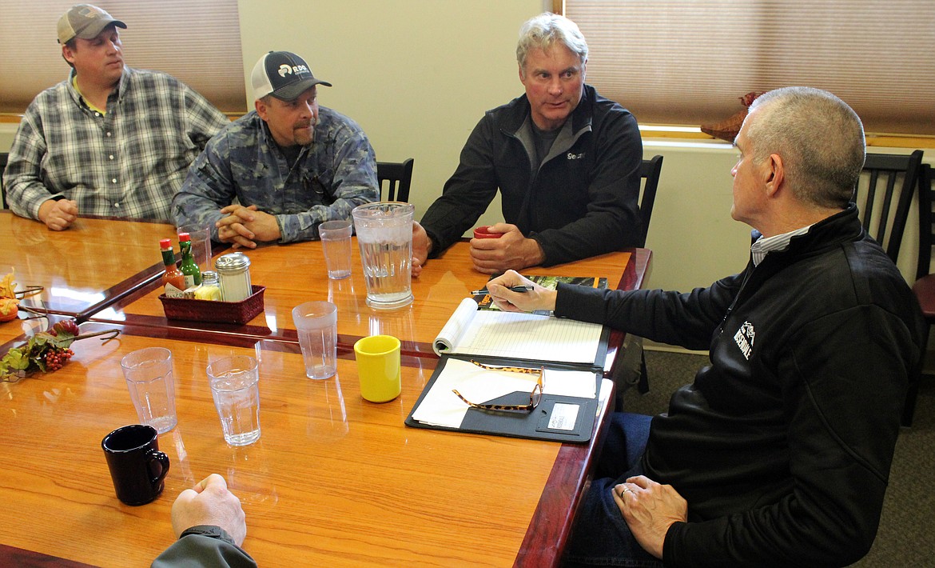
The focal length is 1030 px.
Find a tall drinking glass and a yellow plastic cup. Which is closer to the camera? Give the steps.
Tall drinking glass: pixel (386, 252), depth ≈ 207.8 cm
Yellow plastic cup: pixel (379, 368), depth ≈ 169.9 cm
Comparison: 169.9 < 207.8
Answer: yellow plastic cup
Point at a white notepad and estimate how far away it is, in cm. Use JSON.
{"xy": [518, 335], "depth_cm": 191.8}
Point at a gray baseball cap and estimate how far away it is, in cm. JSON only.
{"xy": [282, 77], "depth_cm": 255.5}
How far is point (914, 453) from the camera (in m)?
2.658
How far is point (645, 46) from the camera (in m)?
3.111
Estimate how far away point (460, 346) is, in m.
1.881
